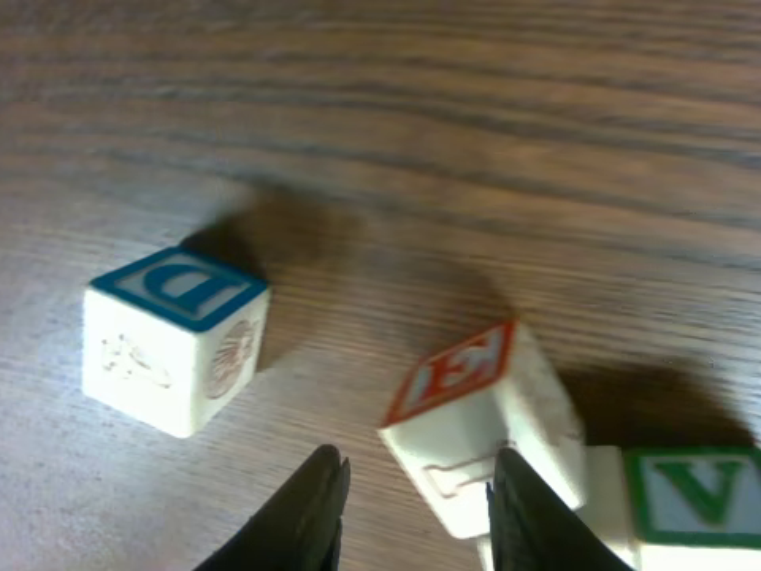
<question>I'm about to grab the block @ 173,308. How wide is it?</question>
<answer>4.3 cm</answer>
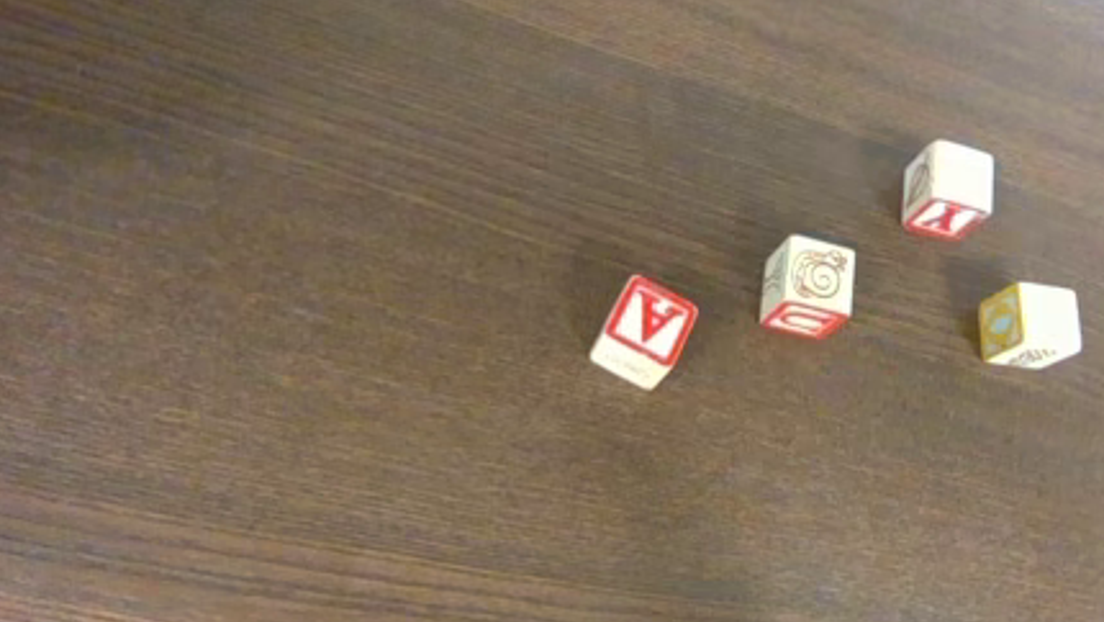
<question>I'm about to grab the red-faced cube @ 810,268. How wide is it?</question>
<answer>3.8 cm</answer>
